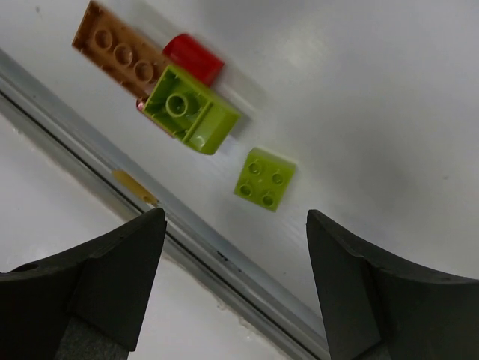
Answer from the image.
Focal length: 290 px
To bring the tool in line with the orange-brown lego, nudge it left.
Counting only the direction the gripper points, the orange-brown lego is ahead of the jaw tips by 9.1 cm.
